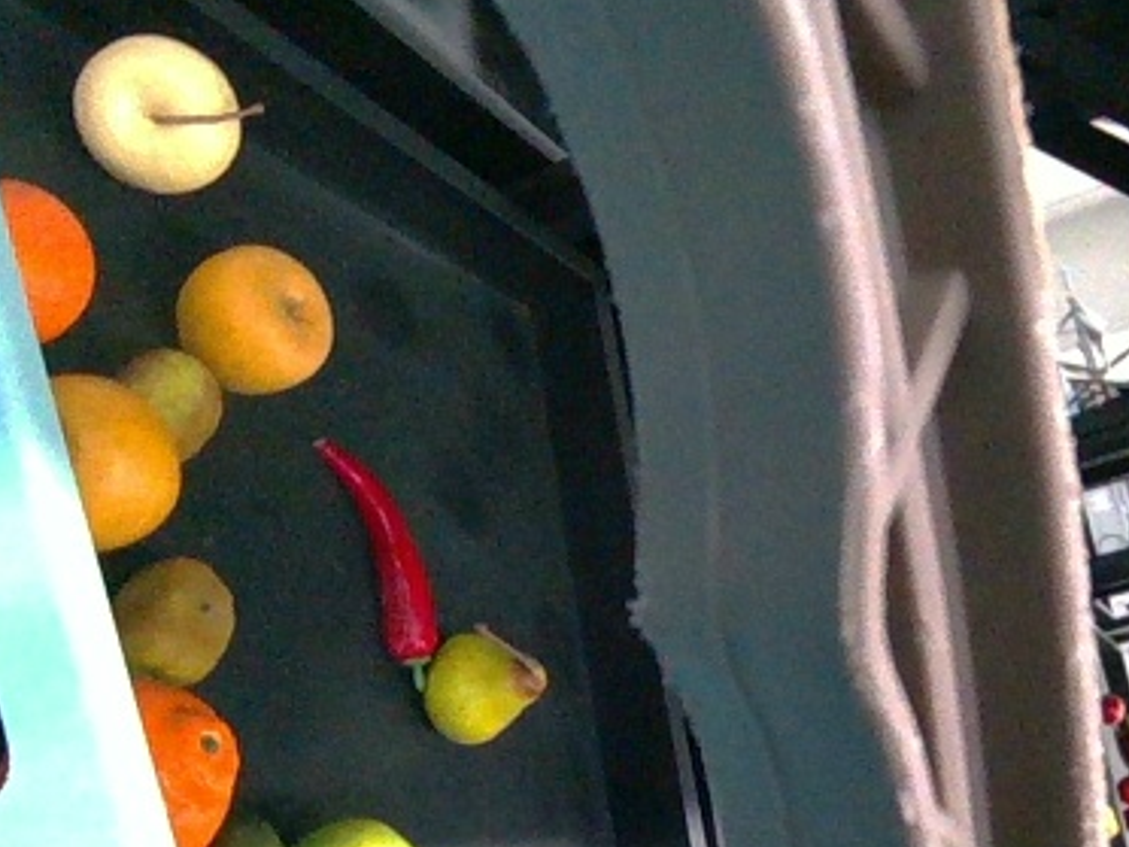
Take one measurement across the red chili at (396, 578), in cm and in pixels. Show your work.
Physical size ≈ 14.3 cm
Edges: (351, 451), (426, 663)
Apparent size = √((426 - 351)² + (663 - 451)²) = 225 px
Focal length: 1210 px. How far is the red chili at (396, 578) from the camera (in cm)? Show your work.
Distance = focal length × physical size / apparent size = 1210 × 14.3 / 225 = 76.9 cm
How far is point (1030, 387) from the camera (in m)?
0.063
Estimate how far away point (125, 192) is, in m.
0.659
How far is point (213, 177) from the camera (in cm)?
66.3
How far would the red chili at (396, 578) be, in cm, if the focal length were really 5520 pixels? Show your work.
Distance = focal length × physical size / apparent size = 5520 × 14.3 / 225 = 350.8 cm
